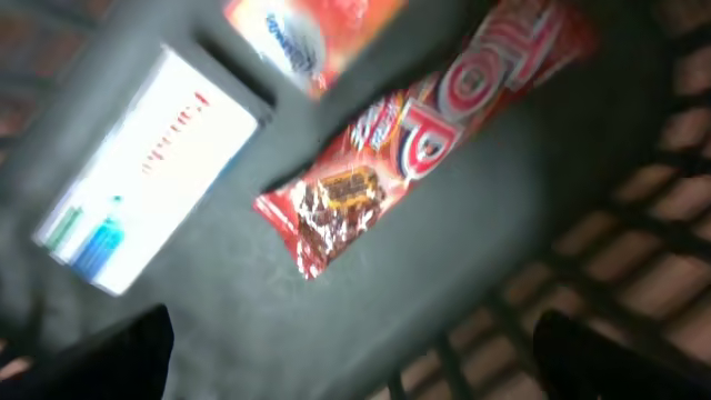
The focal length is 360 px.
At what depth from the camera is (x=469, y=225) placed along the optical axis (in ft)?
0.64

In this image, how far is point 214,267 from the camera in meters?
0.21

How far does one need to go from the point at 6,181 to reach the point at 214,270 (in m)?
0.12

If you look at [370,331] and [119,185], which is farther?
[370,331]

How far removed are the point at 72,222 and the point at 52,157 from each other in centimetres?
4.5

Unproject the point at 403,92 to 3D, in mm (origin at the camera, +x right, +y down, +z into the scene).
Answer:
(21, -49, 166)

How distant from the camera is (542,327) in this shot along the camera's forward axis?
3.59 inches

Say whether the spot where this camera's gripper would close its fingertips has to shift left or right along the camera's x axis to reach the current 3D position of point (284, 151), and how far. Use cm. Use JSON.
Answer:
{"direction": "left", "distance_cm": 3.7}

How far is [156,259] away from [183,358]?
6.7cm

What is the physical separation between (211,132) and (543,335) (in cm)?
15.1

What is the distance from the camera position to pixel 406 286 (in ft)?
0.67

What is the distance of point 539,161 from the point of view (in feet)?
0.60

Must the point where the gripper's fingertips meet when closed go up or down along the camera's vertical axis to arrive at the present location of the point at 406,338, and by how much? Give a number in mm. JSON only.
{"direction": "down", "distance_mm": 47}

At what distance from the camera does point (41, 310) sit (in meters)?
0.22

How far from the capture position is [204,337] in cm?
21.9

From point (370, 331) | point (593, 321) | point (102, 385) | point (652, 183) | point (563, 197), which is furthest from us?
point (370, 331)

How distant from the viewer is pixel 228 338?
0.22 m

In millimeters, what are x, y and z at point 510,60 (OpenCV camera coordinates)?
(67, -61, 157)

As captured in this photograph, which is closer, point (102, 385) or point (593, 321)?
point (102, 385)

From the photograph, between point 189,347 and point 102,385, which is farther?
point 189,347

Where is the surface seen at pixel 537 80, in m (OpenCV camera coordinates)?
(0.081, -0.054, 0.162)

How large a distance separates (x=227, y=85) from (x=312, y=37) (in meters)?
0.05

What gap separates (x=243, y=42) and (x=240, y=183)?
0.07 metres

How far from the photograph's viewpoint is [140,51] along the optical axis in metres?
0.18

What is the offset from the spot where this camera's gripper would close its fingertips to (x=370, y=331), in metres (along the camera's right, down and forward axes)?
(0.008, 0.044, 0.118)

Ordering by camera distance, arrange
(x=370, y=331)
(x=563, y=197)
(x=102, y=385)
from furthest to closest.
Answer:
(x=370, y=331), (x=563, y=197), (x=102, y=385)

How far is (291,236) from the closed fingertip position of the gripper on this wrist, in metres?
0.10
